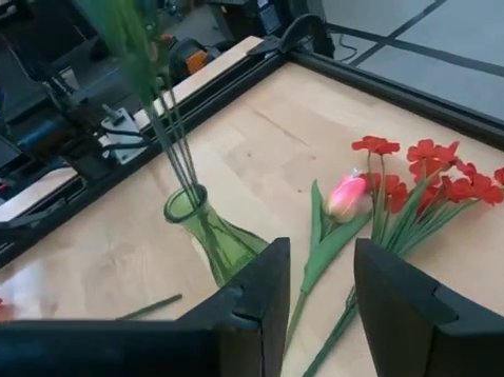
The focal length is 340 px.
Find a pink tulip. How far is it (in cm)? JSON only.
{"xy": [347, 197], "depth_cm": 32.7}
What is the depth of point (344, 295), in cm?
30.6
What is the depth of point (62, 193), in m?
0.546
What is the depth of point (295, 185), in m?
0.409
